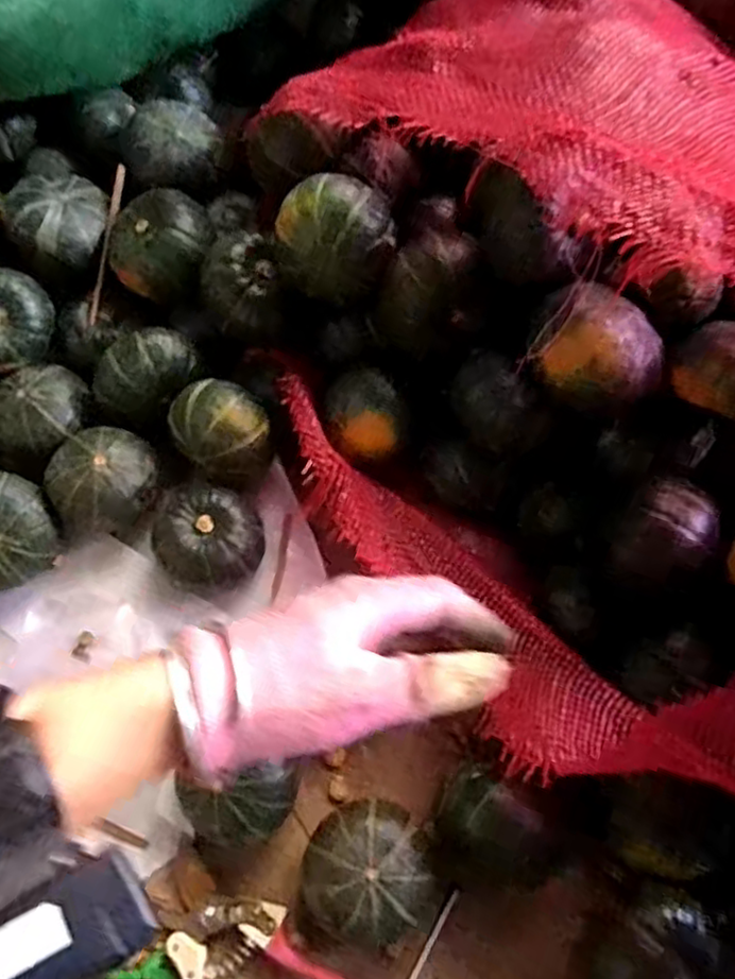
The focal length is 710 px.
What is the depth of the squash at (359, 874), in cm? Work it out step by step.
Opposite edges: (369, 798), (369, 951)
True span: about 11.4 cm
Span in pixels = 951 - 798 = 153 px
Distance from the camera = focal length * true span / span in pixels = 710 * 11.4 / 153 = 52.9 cm
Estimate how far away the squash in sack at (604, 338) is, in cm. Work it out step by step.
Opposite edges: (528, 348), (664, 348)
True span: about 9.7 cm
Span in pixels = 664 - 528 = 136 px
Distance from the camera = focal length * true span / span in pixels = 710 * 9.7 / 136 = 50.6 cm
